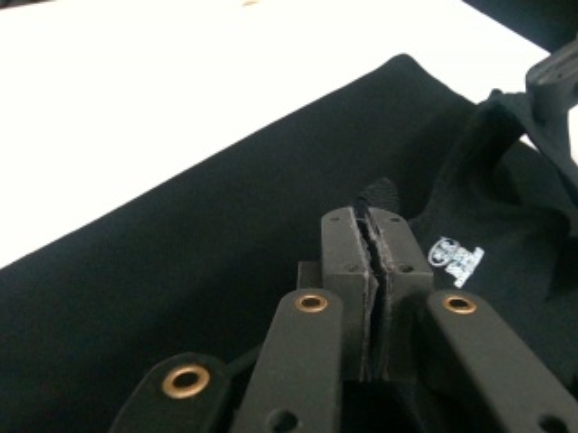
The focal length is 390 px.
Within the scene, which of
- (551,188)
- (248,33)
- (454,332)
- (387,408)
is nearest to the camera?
(454,332)

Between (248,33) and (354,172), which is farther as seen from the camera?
(248,33)

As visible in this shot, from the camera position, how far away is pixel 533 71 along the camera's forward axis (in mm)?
203

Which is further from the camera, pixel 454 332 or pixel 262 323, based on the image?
pixel 262 323

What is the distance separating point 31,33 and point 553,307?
1.309ft

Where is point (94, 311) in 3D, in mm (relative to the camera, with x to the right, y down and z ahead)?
(-79, 39, 168)

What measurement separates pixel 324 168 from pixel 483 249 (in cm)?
10.7

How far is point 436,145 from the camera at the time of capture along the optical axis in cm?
28.7

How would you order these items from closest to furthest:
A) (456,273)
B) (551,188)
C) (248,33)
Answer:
(456,273), (551,188), (248,33)

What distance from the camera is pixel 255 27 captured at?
341 millimetres

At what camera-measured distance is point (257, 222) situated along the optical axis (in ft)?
0.694

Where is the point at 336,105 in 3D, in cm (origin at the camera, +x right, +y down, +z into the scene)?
(3.6, -8.2, 28.8)

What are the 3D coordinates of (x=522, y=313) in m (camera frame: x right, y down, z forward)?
(0.129, 0.054, 0.205)

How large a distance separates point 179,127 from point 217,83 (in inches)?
2.15

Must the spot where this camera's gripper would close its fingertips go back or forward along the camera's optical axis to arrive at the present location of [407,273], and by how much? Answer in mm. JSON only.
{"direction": "back", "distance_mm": 34}

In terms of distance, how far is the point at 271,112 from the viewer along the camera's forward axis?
276 millimetres

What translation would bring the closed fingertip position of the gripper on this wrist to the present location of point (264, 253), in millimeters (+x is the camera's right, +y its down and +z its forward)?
(-32, 11, 89)

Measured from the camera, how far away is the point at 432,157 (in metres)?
0.277

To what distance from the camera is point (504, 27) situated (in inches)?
18.69

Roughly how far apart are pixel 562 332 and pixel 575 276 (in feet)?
0.141

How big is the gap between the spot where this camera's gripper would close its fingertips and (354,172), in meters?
0.145

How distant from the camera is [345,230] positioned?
99 mm

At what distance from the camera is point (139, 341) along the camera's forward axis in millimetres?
164

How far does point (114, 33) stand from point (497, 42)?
406 millimetres

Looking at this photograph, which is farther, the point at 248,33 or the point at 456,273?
the point at 248,33

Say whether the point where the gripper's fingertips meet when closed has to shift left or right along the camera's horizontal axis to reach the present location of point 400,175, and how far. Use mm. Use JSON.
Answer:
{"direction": "right", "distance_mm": 55}

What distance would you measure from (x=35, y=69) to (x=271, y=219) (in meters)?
0.177
